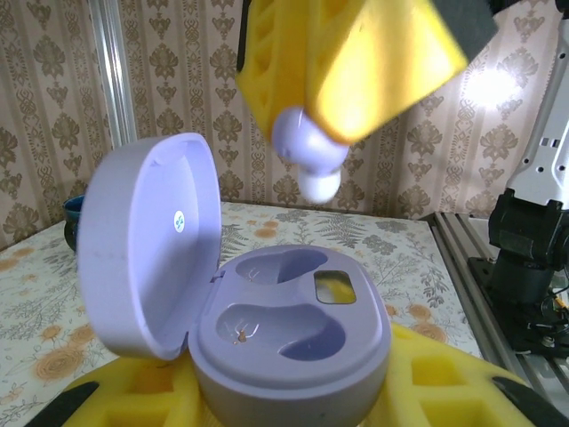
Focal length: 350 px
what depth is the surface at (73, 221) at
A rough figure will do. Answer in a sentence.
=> I'd say 0.49 meters.
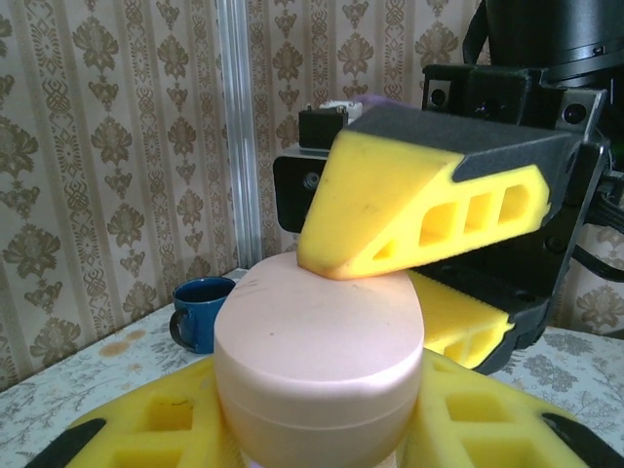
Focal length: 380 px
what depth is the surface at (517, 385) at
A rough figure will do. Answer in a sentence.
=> I'd say 0.45 meters.
